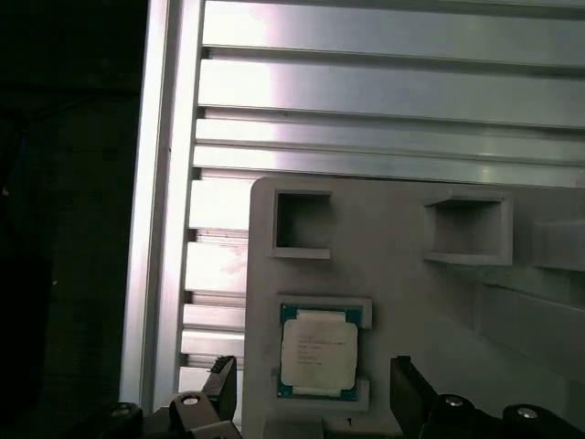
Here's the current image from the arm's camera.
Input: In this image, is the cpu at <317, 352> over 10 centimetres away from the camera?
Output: Yep
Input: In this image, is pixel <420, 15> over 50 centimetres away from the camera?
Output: Nope
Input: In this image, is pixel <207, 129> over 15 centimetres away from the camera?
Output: Yep
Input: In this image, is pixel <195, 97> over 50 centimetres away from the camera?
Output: Nope
